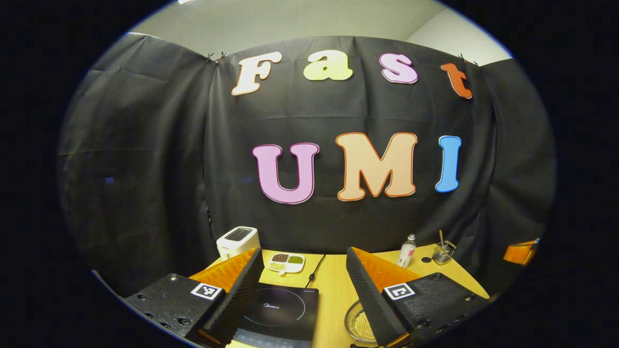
1. What's the depth of the small divided dish @ (285, 263) in this frame in inches? Just the number.
25.5
2. does the spot at pixel (265, 63) exceed 52 inches in distance from the camera
Write 1 for yes and 0 for no.
0
3. Need depth of the spot at pixel (299, 126) from the camera. I need it in inches. Just the number.
26.6
4. Please report the distance between the lens and the bottle @ (406, 250). I need it in inches. Just the number.
19.9
5. What's the depth to the stick @ (441, 238) in inches? Just the number.
20.4
6. If I'm looking through this camera, how far away is the spot at pixel (393, 60) in inches? Just the number.
22.4
7. Compute the depth of the white toaster @ (238, 240) in camera coordinates. I need it in inches. Just the number.
24.0
